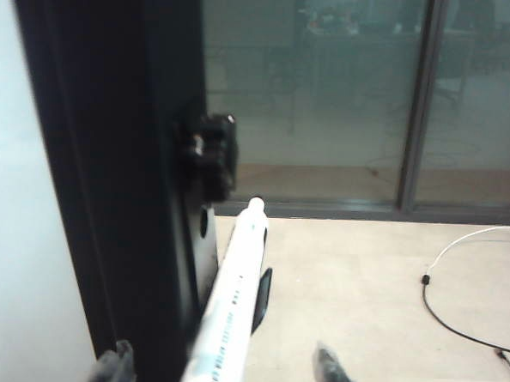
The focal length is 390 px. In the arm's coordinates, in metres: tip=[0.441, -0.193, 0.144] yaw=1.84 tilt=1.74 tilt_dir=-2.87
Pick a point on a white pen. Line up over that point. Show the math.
White pen: at (236, 305)
Spot straight below the gripper: (223, 369)
Error right in the image ≈ 0.001 m
Error up in the image ≈ 0.023 m
Image right, in the arm's axes = (cos(yaw), sin(yaw)) = (cos(1.84), sin(1.84)) = (-0.266, 0.964)
Image up, in the arm's axes = (-sin(yaw), cos(yaw)) = (-0.964, -0.266)
Move = error right × image right + error up × image up = 0.001 × (-0.266, 0.964) + 0.023 × (-0.964, -0.266) = (-0.022, -0.005) m
Goal = tip + move = (0.441, -0.193) + (-0.022, -0.005) = (0.419, -0.198) m
Distance to move = √((-0.022)² + (-0.005)²) = 0.023 m
Lined up before moving (within 0.02 m)? 0.023 ≥ 0.02, so no
